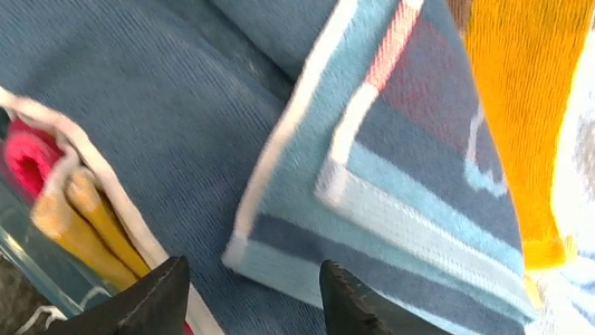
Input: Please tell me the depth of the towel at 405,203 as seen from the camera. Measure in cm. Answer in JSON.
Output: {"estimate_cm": 14.5}
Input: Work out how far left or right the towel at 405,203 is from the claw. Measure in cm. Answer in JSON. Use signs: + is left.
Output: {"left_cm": -5.1}
